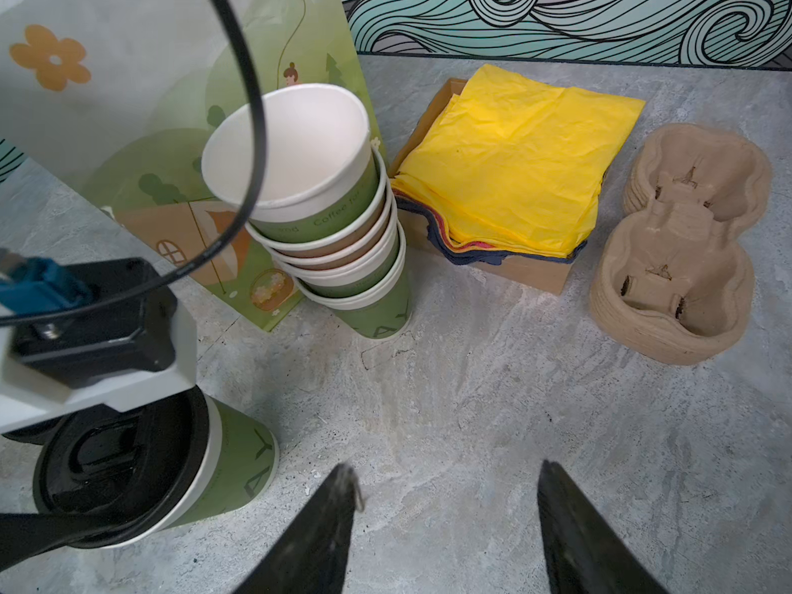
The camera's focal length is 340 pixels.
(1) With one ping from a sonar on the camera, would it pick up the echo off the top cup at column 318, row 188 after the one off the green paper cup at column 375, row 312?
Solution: no
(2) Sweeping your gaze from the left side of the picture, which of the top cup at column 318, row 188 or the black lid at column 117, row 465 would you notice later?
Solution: the top cup
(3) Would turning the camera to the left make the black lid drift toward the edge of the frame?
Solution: no
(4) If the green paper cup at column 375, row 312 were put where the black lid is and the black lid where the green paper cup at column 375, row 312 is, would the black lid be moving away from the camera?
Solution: yes
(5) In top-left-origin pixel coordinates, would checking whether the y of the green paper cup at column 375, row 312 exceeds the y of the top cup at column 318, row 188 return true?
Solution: yes
